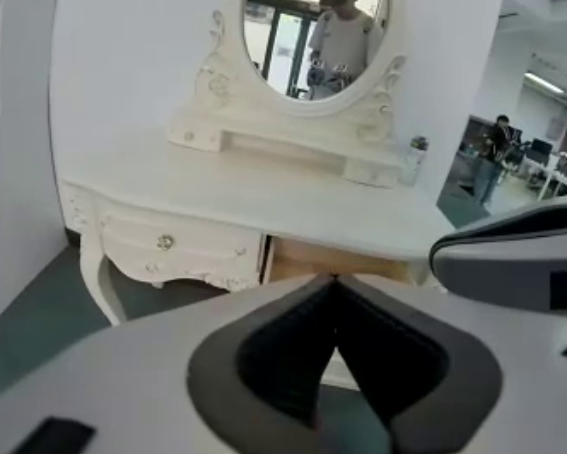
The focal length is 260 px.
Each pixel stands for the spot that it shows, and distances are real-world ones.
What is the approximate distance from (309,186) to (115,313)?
0.73m

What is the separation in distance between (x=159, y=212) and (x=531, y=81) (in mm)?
6104

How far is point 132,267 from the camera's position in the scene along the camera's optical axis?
0.62 m

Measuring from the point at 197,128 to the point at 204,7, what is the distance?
1.244ft

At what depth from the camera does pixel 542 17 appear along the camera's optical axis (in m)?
1.29

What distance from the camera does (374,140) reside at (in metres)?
0.77

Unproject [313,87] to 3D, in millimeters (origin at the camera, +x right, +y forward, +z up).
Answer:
(85, 729, 438)

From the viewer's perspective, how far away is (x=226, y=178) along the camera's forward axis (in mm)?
637

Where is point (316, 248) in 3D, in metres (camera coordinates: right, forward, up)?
(0.078, 0.624, -0.052)

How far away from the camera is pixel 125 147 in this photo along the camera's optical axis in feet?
2.17

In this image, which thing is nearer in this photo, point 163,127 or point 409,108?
point 409,108

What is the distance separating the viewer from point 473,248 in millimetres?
103

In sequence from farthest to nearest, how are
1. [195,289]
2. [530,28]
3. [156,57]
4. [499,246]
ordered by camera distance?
[530,28] > [195,289] > [156,57] > [499,246]

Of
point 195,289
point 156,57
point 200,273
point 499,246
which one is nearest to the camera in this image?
point 499,246

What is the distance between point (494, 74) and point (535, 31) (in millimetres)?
989

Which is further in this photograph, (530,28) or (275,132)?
(530,28)

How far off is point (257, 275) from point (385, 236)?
0.30 metres

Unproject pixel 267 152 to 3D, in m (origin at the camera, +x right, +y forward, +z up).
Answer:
(-0.058, 0.822, 0.239)

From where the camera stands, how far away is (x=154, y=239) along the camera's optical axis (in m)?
0.56

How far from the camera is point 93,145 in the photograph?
90.7 centimetres

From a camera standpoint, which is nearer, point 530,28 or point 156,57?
point 156,57

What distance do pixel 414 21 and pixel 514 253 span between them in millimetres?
843

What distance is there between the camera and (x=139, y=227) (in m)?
0.55
